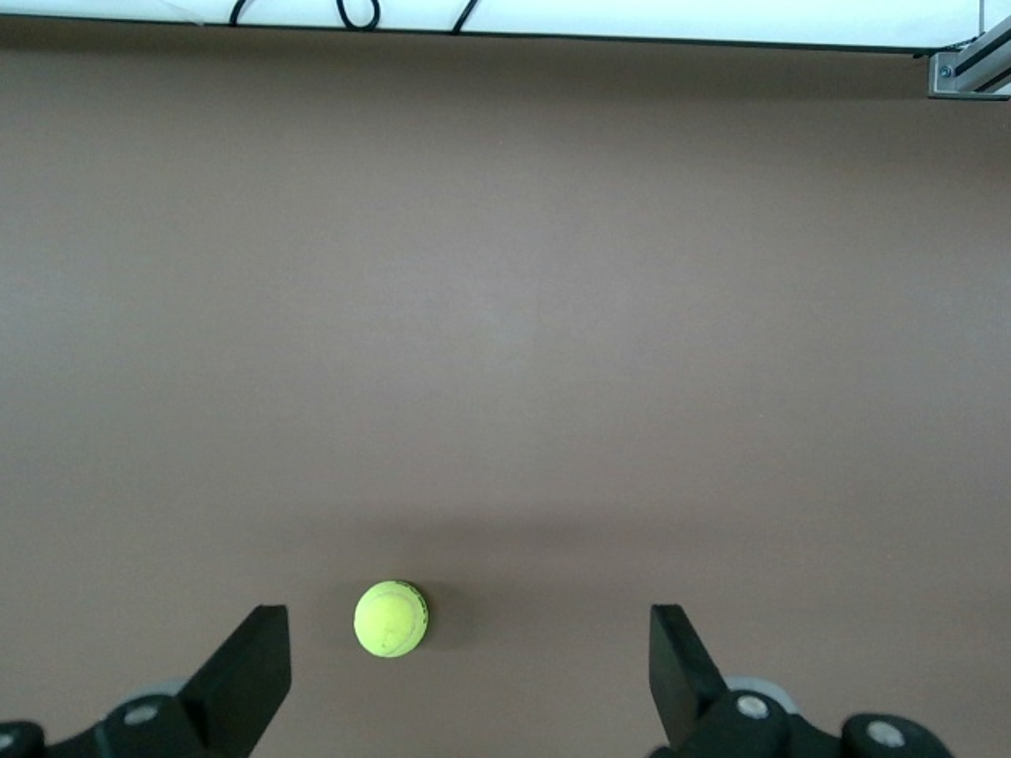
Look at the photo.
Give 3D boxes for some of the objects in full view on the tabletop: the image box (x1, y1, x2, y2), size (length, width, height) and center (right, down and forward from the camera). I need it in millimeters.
yellow tennis ball: [354, 581, 428, 657], [60, 59, 50], [-104, 218, 567] mm

